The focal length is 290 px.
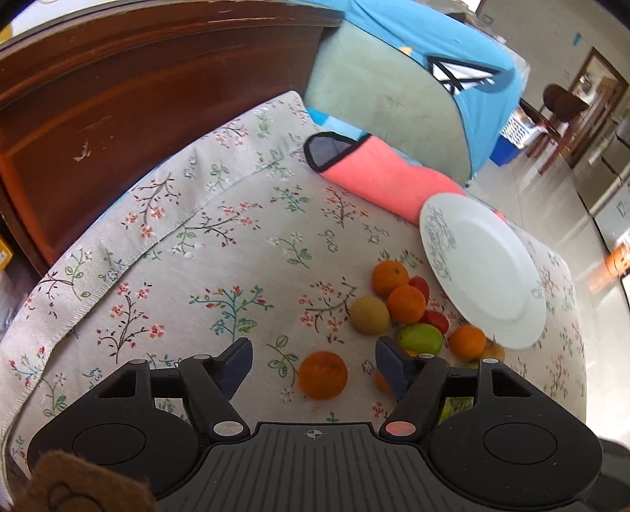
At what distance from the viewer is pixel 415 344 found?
0.656ft

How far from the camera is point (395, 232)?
297 millimetres

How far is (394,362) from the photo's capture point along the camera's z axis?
10.9 cm

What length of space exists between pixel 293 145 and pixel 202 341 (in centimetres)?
27.1

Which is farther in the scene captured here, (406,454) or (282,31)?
(282,31)

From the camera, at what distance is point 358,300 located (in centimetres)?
21.3

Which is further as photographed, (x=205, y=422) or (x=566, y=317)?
(x=566, y=317)

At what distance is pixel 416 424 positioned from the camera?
62 mm

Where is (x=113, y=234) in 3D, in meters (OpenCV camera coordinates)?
(-0.151, -0.028, 0.180)

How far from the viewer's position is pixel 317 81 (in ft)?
1.37

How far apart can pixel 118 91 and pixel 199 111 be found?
0.338 ft

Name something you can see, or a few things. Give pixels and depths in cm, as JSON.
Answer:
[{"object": "lone orange", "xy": [323, 375], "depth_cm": 16.8}]

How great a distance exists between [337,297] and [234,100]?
9.44 inches

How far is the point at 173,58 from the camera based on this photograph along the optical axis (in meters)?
0.17

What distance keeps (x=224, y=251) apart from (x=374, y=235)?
5.62 inches

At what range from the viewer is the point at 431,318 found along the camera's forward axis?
22.6 cm

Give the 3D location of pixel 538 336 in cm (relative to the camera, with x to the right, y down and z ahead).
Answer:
(24.8, 7.2, 25.3)

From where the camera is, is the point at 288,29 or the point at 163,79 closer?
the point at 163,79
